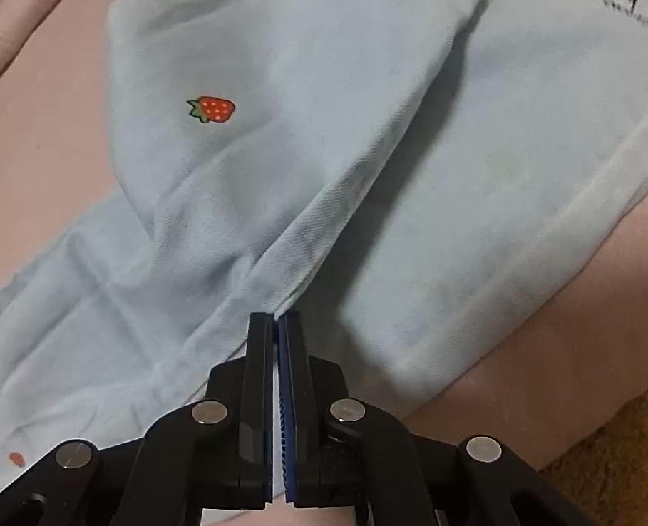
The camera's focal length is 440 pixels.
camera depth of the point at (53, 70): 38.3 centimeters
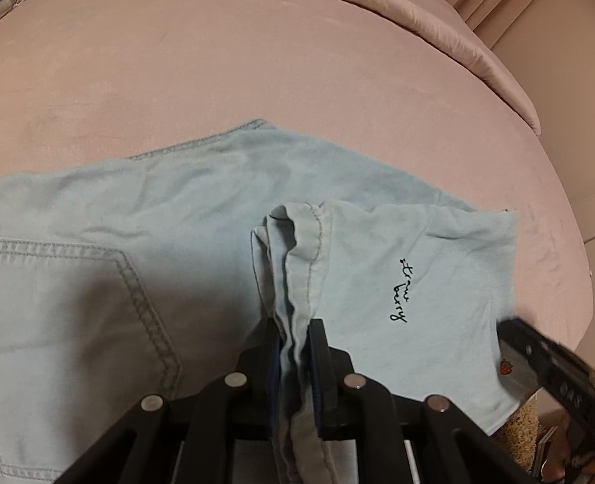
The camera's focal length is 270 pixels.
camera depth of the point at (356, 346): 12.0 centimeters
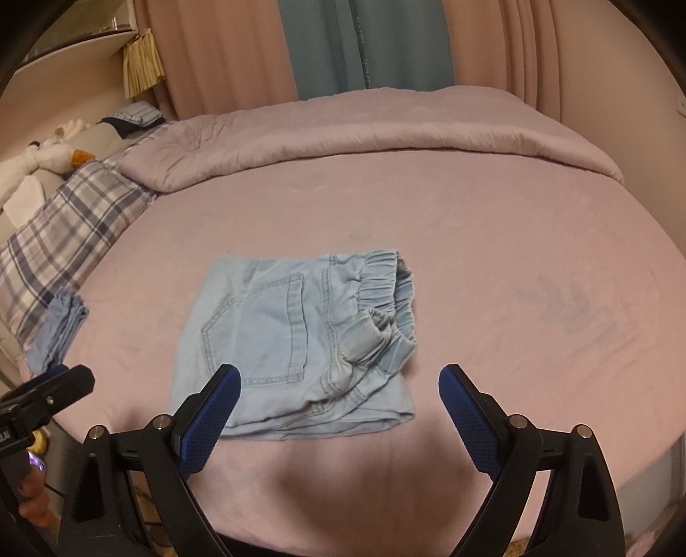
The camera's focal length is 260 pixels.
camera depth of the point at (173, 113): 105.8 centimeters
